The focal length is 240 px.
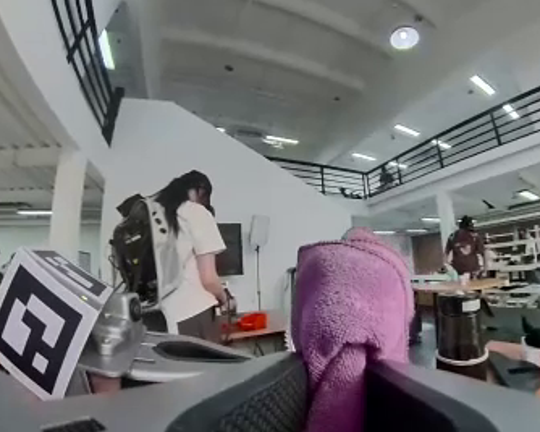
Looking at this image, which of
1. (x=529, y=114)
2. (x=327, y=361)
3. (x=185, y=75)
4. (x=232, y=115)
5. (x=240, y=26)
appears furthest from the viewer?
(x=232, y=115)

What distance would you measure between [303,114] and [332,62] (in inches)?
81.81

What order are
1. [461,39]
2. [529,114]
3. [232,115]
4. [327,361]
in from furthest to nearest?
[232,115], [461,39], [529,114], [327,361]

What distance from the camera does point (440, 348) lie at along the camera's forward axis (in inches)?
12.06

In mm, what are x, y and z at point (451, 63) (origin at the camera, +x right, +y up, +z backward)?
(3724, 3519, -3967)

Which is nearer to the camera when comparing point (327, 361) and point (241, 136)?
point (327, 361)

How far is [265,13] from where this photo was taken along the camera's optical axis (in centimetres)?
458.8

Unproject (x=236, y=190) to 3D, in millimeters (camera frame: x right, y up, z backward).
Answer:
(-495, 383, -3748)

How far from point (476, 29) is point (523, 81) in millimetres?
1610

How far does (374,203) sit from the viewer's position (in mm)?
5950

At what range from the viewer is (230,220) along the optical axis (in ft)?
11.80

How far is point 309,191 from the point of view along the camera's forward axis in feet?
13.73

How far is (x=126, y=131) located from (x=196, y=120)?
105.0 centimetres

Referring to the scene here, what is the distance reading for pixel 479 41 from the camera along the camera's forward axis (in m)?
3.26

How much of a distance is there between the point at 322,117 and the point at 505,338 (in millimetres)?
7478

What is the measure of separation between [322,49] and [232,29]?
6.973 ft

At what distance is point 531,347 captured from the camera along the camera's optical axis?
1.076ft

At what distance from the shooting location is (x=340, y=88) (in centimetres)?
633.6

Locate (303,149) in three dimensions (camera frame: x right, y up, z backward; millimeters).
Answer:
(1191, 2536, -9211)

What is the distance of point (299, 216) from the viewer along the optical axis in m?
4.01

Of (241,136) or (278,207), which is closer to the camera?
(278,207)

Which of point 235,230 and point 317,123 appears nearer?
point 235,230

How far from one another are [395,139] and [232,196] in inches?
247.49
